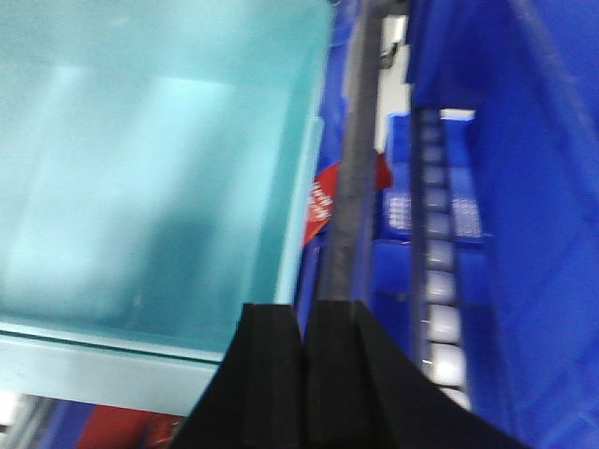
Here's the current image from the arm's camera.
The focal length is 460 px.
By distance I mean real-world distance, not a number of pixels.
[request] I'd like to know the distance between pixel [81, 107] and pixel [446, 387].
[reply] 14.4 in.
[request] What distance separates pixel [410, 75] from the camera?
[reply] 23.9 in.
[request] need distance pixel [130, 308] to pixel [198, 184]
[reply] 4.0 in.
